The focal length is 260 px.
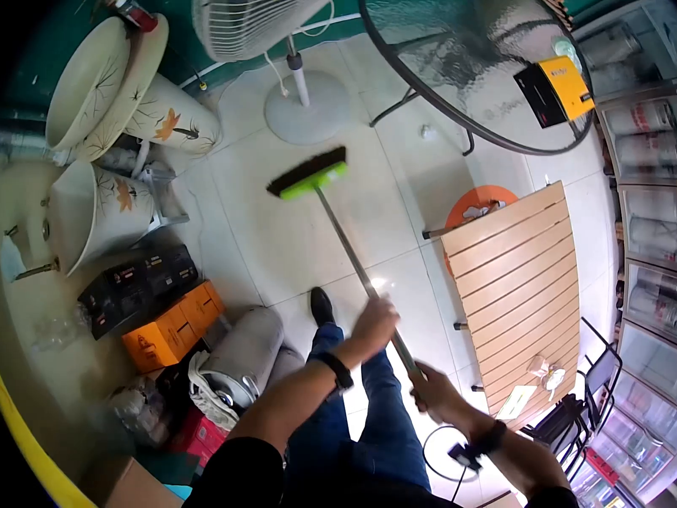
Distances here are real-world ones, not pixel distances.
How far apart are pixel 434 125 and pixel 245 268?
42.23 inches

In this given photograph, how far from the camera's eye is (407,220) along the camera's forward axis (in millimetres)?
1119

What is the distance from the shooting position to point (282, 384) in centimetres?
34.3

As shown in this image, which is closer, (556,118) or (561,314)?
(556,118)

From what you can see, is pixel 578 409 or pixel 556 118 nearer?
pixel 556 118

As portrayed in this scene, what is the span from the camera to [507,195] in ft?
3.56

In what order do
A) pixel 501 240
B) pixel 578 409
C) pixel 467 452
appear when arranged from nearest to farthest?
1. pixel 467 452
2. pixel 501 240
3. pixel 578 409

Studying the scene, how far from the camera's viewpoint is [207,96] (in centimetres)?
97.3

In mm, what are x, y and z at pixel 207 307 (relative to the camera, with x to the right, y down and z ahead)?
(-561, 221, 994)

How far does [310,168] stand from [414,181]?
0.46 meters

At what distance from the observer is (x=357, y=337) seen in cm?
45.7

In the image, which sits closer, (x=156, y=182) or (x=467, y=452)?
(x=467, y=452)

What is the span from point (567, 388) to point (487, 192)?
1.16 m

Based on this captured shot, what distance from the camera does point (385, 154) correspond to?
3.525 feet

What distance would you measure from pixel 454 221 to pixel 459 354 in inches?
27.83

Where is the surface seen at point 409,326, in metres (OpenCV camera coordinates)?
(0.340, 0.354, 1.195)

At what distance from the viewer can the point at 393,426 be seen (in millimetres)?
568

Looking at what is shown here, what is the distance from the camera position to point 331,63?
97.8 centimetres

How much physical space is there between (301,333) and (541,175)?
1531mm

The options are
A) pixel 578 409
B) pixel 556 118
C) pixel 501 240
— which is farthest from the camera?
pixel 578 409

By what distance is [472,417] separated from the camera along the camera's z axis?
0.30m

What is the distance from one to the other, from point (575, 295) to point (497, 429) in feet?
2.92

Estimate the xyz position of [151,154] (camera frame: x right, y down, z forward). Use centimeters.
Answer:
(-86.2, -44.4, 88.8)
